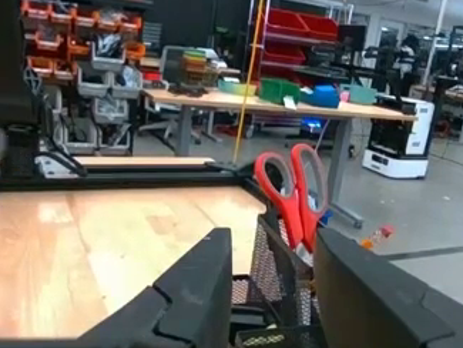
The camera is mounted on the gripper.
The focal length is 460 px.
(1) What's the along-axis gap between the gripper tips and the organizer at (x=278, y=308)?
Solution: 22.9 cm.
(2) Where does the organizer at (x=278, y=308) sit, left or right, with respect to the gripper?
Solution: Right.
